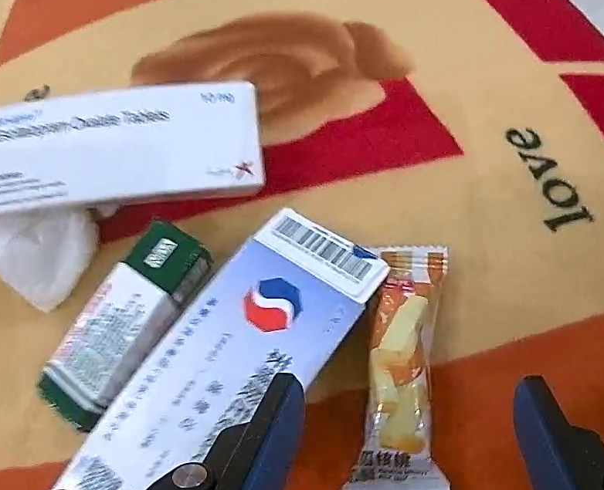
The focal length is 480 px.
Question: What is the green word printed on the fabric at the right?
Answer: The word at the right, "love", is printed in a dark, blackish colour, not green.

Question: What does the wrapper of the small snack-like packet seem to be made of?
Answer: Thin, shiny plastic film

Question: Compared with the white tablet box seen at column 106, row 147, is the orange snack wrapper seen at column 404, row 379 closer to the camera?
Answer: Yes.

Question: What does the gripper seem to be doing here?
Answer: It seems to be reaching toward a group of small packages, perhaps to pick one up.

